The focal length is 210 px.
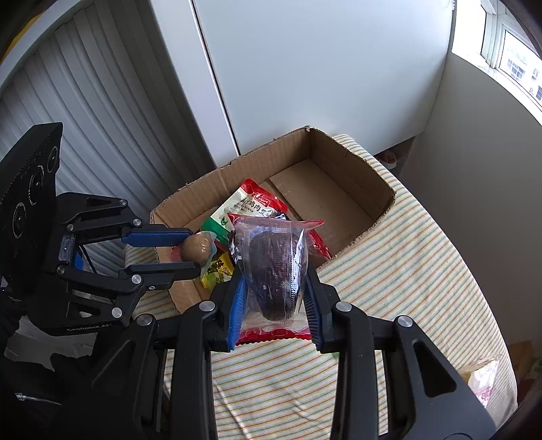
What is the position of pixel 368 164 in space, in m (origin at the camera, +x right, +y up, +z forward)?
(0.104, 0.057, 0.203)

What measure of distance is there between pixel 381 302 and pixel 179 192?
254mm

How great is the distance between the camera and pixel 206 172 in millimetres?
410

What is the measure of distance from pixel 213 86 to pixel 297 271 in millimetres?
197

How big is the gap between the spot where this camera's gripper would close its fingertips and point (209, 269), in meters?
0.107

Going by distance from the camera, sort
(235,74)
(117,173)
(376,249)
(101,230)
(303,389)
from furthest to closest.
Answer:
(117,173), (376,249), (235,74), (303,389), (101,230)

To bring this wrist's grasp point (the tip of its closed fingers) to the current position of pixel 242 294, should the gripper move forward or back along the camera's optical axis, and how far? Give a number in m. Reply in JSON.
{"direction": "back", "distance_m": 0.040}

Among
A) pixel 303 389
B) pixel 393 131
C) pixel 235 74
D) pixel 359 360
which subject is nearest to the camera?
pixel 359 360

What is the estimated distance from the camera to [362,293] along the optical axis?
193mm

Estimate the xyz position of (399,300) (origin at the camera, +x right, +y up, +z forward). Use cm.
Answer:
(13.6, -9.1, 18.0)

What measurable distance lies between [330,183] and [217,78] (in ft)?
0.624

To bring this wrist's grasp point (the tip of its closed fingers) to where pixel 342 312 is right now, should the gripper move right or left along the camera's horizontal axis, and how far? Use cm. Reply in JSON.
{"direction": "right", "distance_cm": 2.5}

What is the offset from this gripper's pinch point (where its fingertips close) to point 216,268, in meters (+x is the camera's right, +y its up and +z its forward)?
(-0.061, -0.019, 0.078)

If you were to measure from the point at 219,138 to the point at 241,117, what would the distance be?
0.038m

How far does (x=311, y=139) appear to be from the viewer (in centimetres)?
26.4

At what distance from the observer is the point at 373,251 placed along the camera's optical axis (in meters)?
0.214

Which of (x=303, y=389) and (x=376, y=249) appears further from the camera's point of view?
(x=376, y=249)

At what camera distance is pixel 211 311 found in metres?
0.069

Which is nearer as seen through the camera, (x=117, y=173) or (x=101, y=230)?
(x=101, y=230)

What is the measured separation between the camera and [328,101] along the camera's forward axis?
0.269 metres

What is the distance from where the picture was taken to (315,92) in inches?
9.76

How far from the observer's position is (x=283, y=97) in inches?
9.24

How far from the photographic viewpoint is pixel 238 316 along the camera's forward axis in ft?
0.254

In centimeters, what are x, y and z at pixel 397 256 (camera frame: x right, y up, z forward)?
(14.4, -4.6, 20.6)

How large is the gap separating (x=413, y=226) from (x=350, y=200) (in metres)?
0.091

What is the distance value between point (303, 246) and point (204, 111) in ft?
0.609

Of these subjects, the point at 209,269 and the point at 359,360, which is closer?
the point at 359,360
